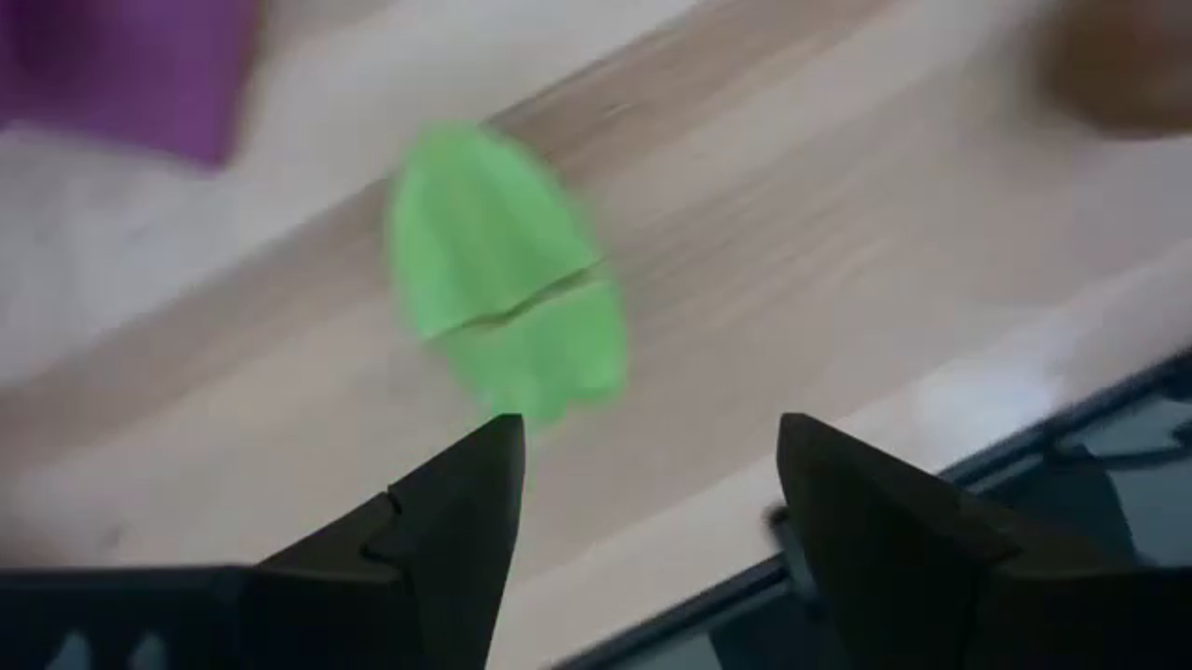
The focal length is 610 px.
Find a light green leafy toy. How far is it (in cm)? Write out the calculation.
Location: (511, 300)
Edge pixels: (430, 130), (564, 411)
Span in pixels = √((564 − 430)² + (411 − 130)²) = 311 px
Physical span ≈ 7.1 cm
Depth = focal length × physical span ÷ span in pixels = 610 × 7.1 ÷ 311 = 13.9 cm
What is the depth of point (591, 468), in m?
0.20
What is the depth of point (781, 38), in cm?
16.2
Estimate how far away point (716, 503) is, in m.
0.21
